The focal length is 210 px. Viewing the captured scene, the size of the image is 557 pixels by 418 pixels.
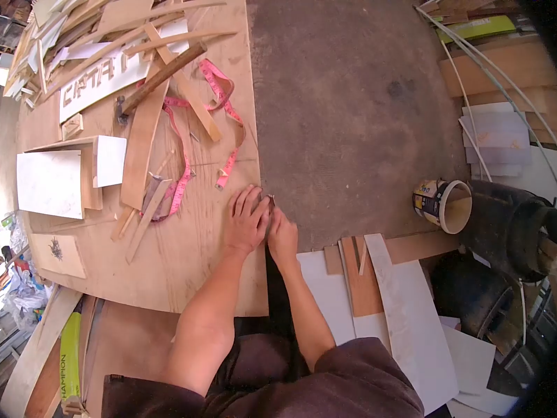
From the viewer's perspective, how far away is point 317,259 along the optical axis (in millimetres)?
1311

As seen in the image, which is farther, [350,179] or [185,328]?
[350,179]

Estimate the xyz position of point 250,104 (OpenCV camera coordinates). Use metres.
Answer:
(-0.061, -0.247, 0.458)

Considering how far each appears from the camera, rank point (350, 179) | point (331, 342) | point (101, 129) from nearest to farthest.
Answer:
point (331, 342), point (101, 129), point (350, 179)

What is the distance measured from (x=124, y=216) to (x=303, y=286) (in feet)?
1.657

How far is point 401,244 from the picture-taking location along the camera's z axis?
119.1 cm

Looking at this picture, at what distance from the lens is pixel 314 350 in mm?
364

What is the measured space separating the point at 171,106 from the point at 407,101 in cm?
159.9

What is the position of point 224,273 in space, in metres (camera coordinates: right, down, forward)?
(-0.092, 0.112, 0.350)

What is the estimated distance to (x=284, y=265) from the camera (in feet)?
1.513

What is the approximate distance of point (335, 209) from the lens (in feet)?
4.341

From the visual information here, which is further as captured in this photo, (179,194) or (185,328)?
(179,194)

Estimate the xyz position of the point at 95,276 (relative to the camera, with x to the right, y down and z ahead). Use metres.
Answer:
(-0.647, 0.256, 0.529)

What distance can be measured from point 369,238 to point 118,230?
1340mm

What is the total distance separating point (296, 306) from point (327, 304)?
79.4 cm

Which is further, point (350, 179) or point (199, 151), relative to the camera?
point (350, 179)

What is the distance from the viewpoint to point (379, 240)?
1286mm

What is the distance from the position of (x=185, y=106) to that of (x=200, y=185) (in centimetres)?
20.1

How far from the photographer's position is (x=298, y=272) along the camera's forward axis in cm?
46.4

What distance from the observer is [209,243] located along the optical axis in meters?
0.517

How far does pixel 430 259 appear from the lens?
1.158 m

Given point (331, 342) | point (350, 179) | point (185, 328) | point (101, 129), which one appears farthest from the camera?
point (350, 179)

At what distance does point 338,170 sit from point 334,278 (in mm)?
668
